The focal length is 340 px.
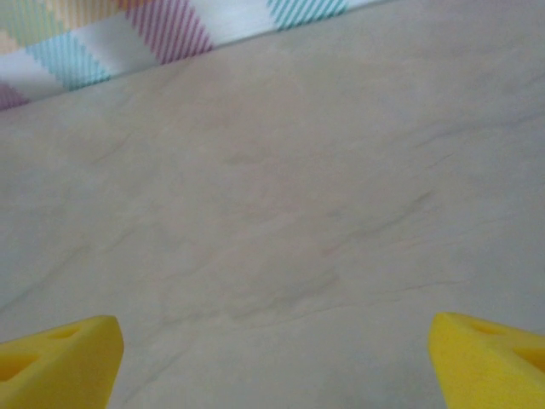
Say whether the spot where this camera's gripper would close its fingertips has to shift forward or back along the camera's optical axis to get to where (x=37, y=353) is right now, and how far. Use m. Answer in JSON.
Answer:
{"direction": "back", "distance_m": 0.022}

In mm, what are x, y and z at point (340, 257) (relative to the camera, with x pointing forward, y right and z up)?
(262, 56, -41)

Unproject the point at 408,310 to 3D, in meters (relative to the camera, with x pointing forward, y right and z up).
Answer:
(0.229, 0.096, -0.072)

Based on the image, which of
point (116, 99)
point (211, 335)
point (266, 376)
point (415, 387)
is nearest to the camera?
point (415, 387)

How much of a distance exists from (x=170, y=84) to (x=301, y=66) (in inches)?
7.06

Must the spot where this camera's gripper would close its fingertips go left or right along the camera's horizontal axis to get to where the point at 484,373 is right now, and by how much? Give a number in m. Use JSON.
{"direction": "right", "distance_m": 0.044}

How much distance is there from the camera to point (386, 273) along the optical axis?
245 millimetres

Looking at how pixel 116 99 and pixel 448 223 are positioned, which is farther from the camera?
pixel 116 99

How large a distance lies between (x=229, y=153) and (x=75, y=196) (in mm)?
208

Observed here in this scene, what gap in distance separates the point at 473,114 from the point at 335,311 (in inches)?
7.80

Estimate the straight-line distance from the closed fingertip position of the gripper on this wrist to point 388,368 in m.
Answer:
0.164

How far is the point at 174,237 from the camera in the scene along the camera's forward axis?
32.6cm

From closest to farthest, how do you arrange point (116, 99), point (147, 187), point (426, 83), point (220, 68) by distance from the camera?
1. point (426, 83)
2. point (147, 187)
3. point (220, 68)
4. point (116, 99)

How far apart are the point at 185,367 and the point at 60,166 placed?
0.331m

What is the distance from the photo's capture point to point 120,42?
0.445m

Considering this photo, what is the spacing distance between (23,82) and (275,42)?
0.408 meters

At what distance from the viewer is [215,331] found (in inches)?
10.61

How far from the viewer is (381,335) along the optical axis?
228 mm

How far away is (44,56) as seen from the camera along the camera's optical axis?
473mm

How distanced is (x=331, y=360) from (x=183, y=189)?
8.53 inches

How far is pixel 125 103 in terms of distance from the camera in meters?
0.456

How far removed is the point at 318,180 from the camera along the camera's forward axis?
0.299 metres

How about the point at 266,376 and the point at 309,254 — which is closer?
the point at 266,376

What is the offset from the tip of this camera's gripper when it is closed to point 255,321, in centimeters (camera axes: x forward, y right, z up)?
(16.9, -1.2, -5.6)

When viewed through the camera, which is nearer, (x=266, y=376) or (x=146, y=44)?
(x=266, y=376)

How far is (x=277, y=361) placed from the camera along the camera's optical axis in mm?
243

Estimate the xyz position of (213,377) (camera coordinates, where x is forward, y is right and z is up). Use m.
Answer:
(0.254, -0.042, -0.131)
